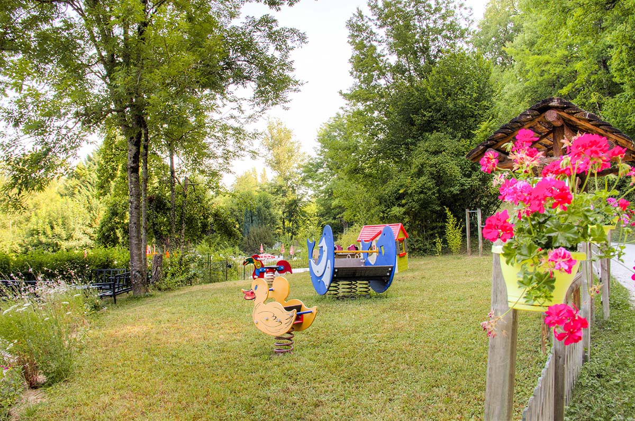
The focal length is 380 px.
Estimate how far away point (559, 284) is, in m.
1.502
